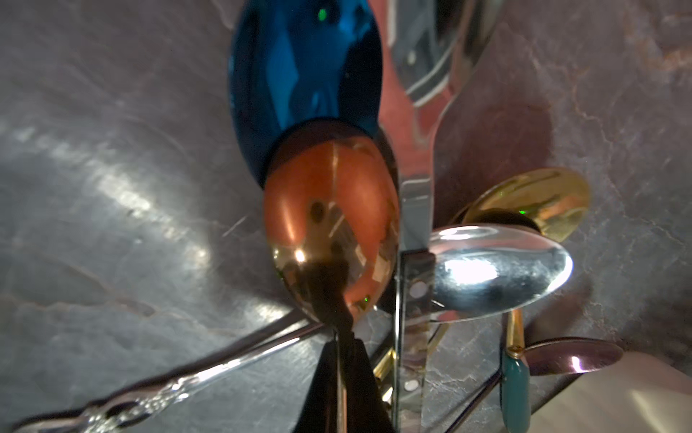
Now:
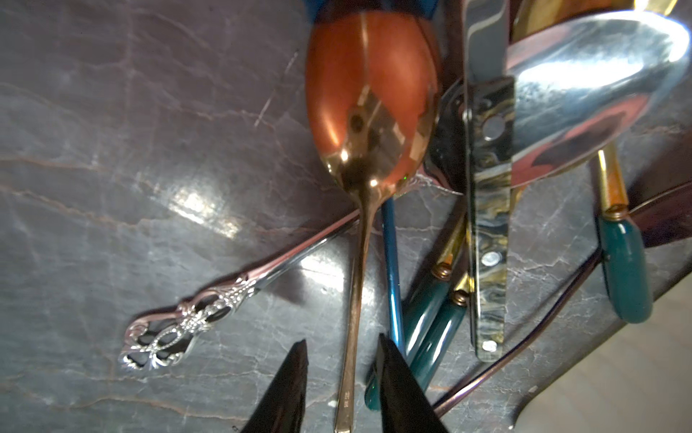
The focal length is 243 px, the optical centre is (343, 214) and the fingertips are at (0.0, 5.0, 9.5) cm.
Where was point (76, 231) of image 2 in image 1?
out of view
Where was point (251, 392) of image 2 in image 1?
out of view
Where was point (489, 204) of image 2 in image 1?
[412, 344]
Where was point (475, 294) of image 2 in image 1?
[396, 411]
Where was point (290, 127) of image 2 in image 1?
[259, 243]
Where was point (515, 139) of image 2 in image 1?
[435, 299]
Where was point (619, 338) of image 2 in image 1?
out of view
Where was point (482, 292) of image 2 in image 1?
[403, 411]
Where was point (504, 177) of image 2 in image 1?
[424, 324]
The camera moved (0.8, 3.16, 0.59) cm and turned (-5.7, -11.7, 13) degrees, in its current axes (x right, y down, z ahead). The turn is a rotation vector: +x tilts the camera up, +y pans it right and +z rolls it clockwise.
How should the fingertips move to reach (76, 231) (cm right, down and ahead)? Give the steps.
Same point in image 1: out of view, so can't triangulate
Estimated depth ≈ 8.2 cm
Right of the camera = (x − centre x) × depth / focal length = (76 − 343) × 8.2 / 243 = -9.0 cm
Down from the camera = (y − centre y) × depth / focal length = (231 − 214) × 8.2 / 243 = 0.6 cm
From the fingertips = (right, down, depth) − fingertips = (-9.0, 0.6, 8.2) − (0.0, 5.0, 9.5) = (-9.0, -4.4, -1.3) cm
Between the fingers? no
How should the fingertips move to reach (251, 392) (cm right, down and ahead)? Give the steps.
Same point in image 1: out of view, so can't triangulate
Estimated depth ≈ 12.7 cm
Right of the camera ≈ -4.8 cm
Down from the camera ≈ 8.7 cm
From the fingertips = (right, down, depth) − fingertips = (-4.8, 8.7, 12.7) − (0.0, 5.0, 9.5) = (-4.8, 3.7, 3.2) cm
Between the fingers? no
